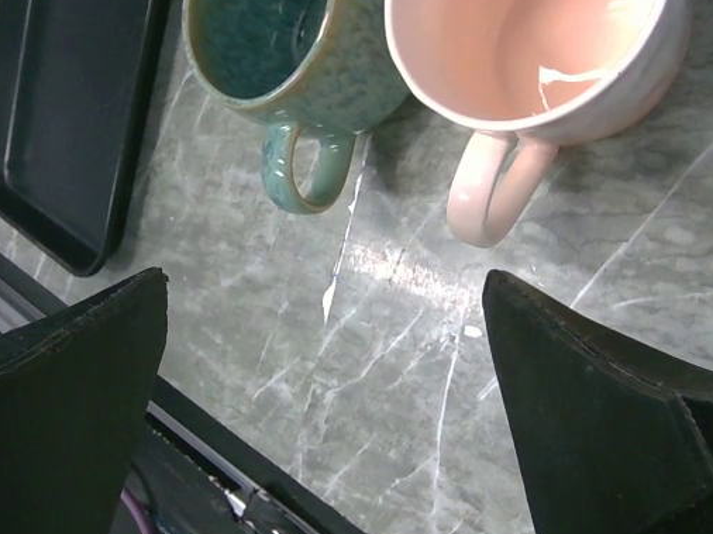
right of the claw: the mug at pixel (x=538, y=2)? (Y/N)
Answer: Y.
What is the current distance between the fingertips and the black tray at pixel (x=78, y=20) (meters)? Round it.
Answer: ~0.43 m.
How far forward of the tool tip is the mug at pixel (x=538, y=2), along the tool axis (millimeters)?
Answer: ~144 mm.
